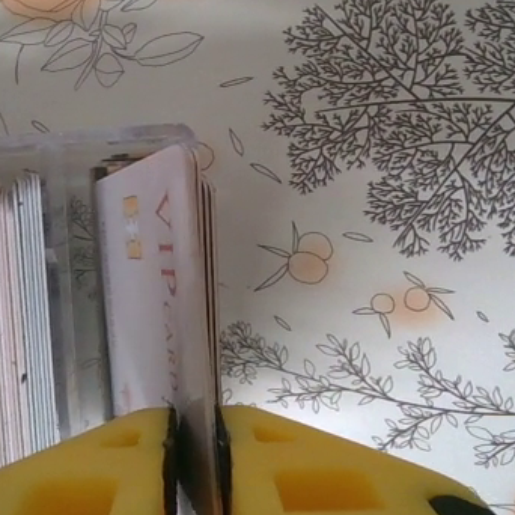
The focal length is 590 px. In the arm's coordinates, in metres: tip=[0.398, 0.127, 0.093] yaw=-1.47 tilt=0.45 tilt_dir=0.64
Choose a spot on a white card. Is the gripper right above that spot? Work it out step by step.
White card: at (148, 285)
Going straight down, the gripper lands at: (197, 432)
Gap right in the picture ≈ -0.010 m
Gap up in the picture ≈ 0.023 m
Picture right, in the arm's axes = (cos(yaw), sin(yaw)) = (cos(-1.47), sin(-1.47)) = (0.101, -0.995)
Picture up, in the arm's axes = (-sin(yaw), cos(yaw)) = (0.995, 0.101)
Move = gap right × picture right + gap up × picture up = -0.010 × (0.101, -0.995) + 0.023 × (0.995, 0.101) = (0.022, 0.012) m
New position = tip + move = (0.398, 0.127) + (0.022, 0.012) = (0.420, 0.139) m
Distance to move = √(0.022² + 0.012²) = 0.025 m
Lined up (within 0.02 m)? 0.025 ≥ 0.02, so no
